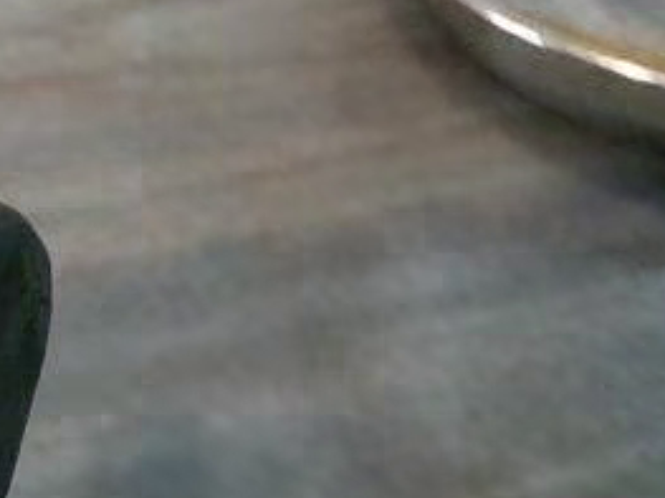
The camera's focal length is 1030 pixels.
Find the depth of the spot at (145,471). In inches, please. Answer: Approximately 5.2 inches
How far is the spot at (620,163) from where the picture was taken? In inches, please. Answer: Approximately 6.7 inches
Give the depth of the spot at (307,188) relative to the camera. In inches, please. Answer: Approximately 6.6 inches
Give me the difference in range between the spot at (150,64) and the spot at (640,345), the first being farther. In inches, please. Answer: Approximately 1.8 inches
